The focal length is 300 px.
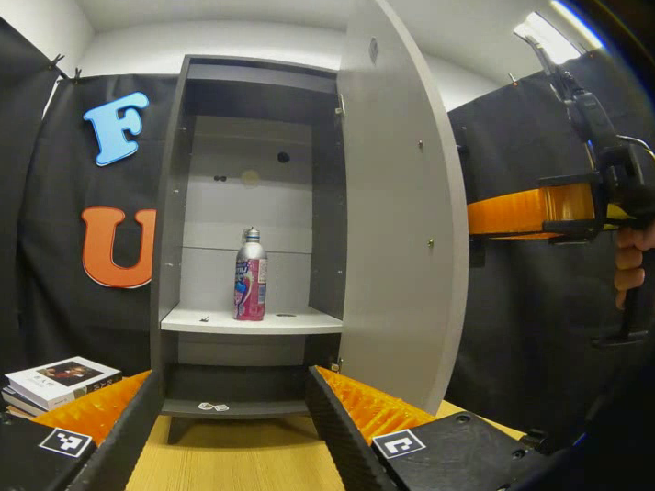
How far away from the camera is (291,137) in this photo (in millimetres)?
852

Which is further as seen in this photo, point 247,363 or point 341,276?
point 247,363

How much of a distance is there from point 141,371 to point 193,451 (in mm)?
464

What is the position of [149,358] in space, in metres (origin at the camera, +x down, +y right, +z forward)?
(0.435, -0.557, 0.767)

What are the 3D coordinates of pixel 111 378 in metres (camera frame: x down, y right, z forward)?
(0.386, -0.497, 0.504)

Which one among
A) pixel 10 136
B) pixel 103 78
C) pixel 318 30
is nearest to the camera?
pixel 10 136

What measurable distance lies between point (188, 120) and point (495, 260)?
126.6 centimetres

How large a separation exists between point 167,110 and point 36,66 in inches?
25.90

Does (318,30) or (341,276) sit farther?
(318,30)

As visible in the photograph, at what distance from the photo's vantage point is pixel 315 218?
31.67 inches

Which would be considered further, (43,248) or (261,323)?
(43,248)

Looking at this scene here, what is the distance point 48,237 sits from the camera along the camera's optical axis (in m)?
0.651

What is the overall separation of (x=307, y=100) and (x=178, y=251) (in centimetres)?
54.0

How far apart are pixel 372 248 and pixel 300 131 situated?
0.584m

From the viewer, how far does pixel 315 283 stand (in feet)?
2.542

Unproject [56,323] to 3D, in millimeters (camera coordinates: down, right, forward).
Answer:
(323, -898, 651)

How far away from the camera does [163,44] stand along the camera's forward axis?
1.188m

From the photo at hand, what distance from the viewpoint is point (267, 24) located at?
1.457 metres

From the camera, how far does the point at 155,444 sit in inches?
16.47

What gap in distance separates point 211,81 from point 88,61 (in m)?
1.517

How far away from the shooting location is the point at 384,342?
15.79 inches

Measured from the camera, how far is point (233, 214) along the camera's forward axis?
2.500ft

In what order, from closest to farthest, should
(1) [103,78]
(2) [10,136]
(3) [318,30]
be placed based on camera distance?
(2) [10,136], (1) [103,78], (3) [318,30]
